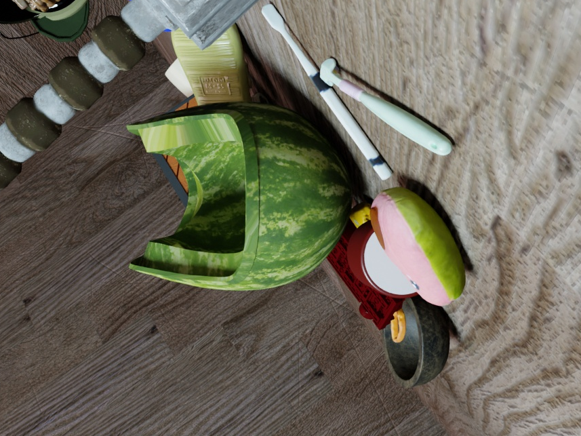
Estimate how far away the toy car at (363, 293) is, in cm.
78.0
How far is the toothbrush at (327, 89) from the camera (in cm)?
55.1
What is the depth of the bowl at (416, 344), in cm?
78.4
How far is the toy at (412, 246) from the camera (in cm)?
51.1
